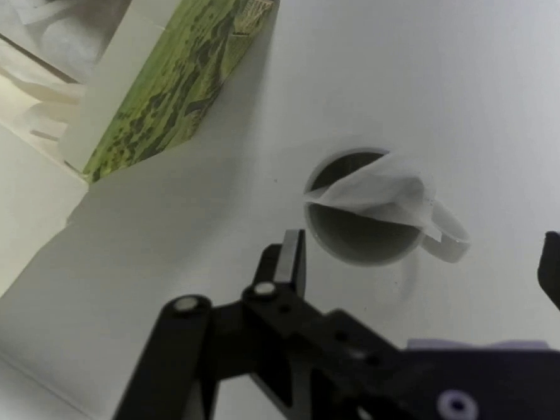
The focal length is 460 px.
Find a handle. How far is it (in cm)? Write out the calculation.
Position in the image: (450, 248)
Edge pixels: (430, 254), (456, 219)
Apparent size = √((456 − 430)² + (254 − 219)²) = 44 px
Real size ≈ 3.6 cm
Depth = focal length × real size / apparent size = 460 × 3.6 / 44 = 37.6 cm
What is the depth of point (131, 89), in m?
0.224
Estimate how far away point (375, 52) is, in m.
0.326
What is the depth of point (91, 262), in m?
0.417
